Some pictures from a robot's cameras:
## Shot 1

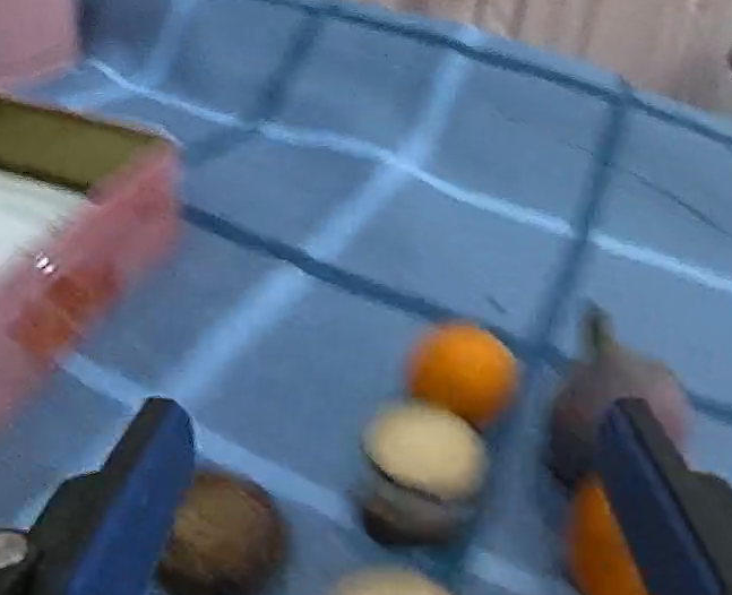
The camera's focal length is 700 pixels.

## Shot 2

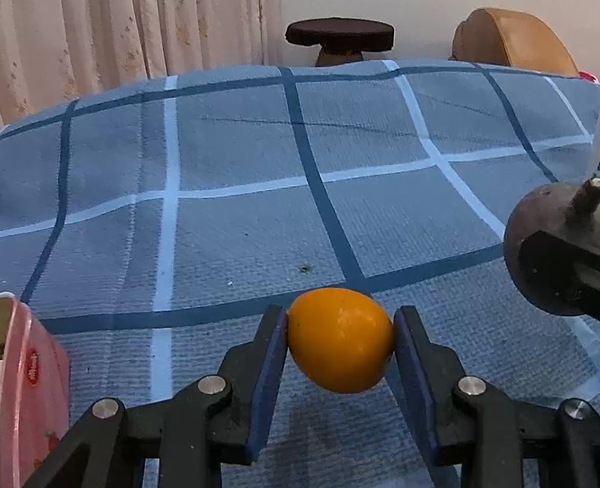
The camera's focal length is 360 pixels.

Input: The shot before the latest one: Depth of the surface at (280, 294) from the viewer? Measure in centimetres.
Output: ~27.9 cm
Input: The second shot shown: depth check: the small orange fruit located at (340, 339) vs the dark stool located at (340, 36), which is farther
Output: the dark stool
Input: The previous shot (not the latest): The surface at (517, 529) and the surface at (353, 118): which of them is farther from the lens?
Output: the surface at (353, 118)
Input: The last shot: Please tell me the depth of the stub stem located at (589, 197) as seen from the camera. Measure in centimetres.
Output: ~8.0 cm
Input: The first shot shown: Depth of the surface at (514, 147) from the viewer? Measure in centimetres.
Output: ~38.1 cm
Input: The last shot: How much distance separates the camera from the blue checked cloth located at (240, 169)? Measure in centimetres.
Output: ~26.8 cm
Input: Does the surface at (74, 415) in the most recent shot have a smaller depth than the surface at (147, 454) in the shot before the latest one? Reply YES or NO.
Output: NO
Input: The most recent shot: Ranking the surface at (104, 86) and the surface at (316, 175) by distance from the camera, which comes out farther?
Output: the surface at (104, 86)
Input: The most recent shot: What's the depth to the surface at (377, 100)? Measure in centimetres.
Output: ~29.4 cm
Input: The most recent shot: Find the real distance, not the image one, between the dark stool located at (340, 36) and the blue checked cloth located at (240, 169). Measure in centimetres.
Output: ~175.9 cm
